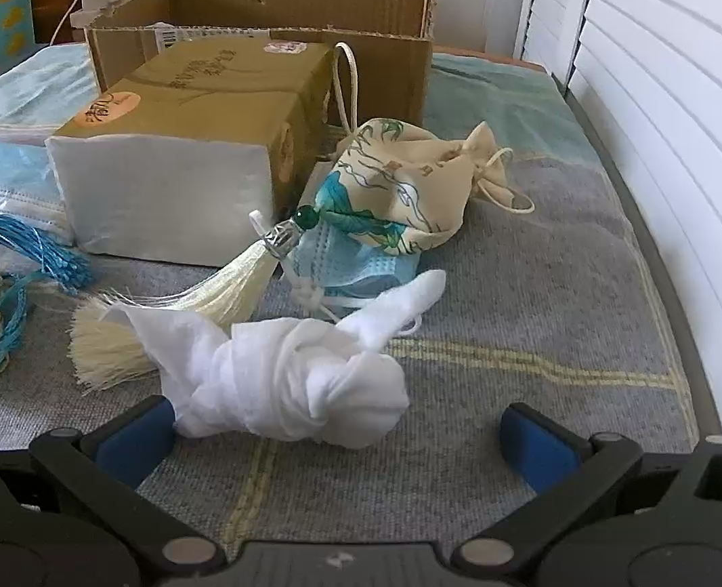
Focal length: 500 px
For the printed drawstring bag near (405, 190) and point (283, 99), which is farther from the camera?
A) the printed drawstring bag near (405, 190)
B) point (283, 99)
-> B
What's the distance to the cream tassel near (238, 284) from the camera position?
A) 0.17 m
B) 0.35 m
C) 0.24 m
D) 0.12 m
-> A
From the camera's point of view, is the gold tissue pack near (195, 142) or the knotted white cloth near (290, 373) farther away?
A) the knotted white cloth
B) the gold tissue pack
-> B
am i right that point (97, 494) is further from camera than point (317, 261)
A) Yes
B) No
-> B
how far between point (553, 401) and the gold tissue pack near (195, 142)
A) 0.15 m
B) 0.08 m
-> A
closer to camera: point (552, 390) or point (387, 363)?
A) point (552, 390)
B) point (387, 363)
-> B
